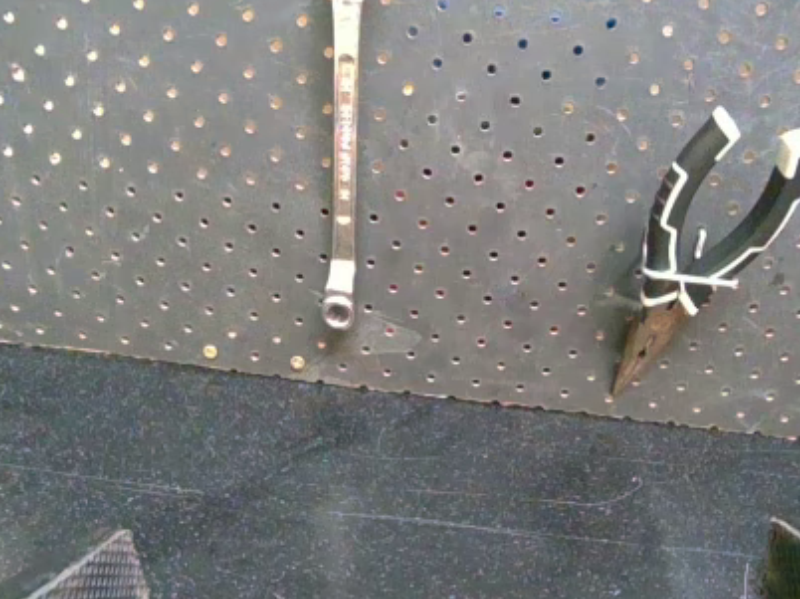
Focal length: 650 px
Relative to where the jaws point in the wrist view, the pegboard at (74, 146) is 0.9 cm up.
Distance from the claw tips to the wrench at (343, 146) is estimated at 25.0 cm.
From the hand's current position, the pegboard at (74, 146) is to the left.
